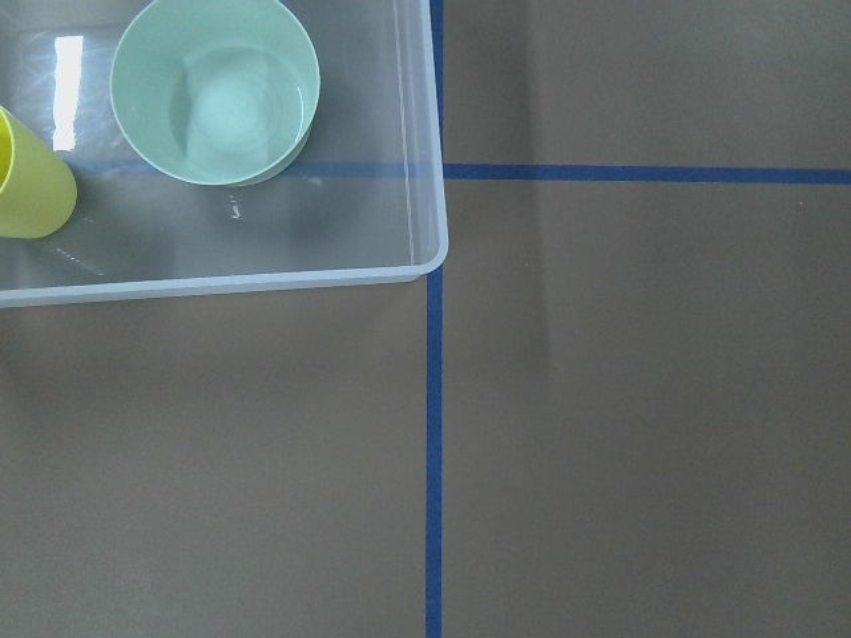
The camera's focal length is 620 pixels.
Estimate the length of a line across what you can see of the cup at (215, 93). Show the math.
Physical span ≈ 11.7 cm
Edge pixels: (111, 93), (318, 93)
Apparent span = 318 - 111 = 207 px
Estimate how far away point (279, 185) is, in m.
0.40
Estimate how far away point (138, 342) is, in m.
0.39
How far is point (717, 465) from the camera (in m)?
0.39
